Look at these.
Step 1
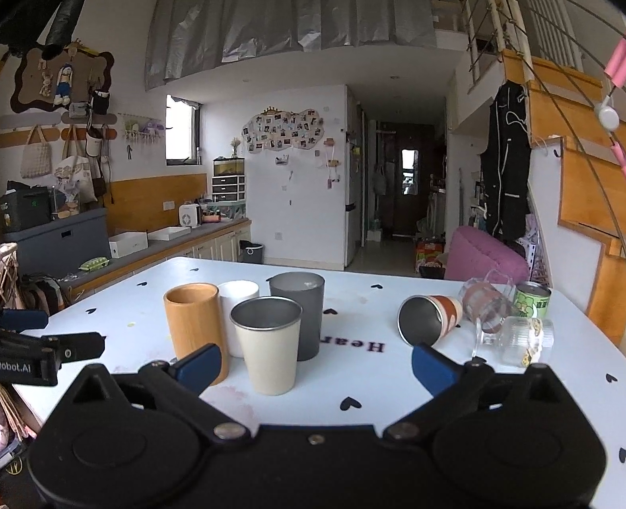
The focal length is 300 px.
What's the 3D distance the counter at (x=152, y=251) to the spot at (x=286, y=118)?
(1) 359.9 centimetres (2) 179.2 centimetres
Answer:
(2) 179.2 centimetres
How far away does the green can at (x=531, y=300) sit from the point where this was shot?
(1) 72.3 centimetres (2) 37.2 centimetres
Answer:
(2) 37.2 centimetres
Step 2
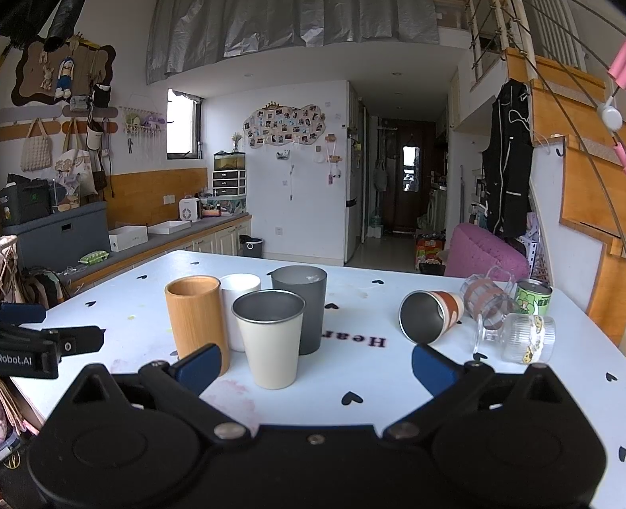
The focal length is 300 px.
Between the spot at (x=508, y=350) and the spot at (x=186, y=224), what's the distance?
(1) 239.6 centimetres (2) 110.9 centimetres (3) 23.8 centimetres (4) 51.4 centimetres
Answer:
(1) 239.6 centimetres
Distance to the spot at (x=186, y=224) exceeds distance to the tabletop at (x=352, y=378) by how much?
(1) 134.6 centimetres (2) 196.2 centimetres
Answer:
(2) 196.2 centimetres
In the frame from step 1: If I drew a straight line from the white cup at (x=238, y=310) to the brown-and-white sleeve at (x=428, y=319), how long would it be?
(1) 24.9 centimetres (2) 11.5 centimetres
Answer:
(1) 24.9 centimetres
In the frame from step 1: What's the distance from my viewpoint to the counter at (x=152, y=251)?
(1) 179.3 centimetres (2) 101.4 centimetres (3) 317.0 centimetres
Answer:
(1) 179.3 centimetres
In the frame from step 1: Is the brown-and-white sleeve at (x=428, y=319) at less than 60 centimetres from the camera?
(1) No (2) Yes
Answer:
(2) Yes
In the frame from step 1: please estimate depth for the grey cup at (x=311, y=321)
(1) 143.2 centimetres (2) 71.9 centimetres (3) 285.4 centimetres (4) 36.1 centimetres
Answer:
(4) 36.1 centimetres
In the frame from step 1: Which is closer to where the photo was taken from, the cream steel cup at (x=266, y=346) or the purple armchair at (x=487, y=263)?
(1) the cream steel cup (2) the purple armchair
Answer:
(1) the cream steel cup
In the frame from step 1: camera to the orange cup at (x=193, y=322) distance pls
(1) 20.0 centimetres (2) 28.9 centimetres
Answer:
(2) 28.9 centimetres
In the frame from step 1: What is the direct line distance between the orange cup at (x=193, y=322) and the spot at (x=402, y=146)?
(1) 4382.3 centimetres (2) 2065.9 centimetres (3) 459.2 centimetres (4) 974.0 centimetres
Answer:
(3) 459.2 centimetres
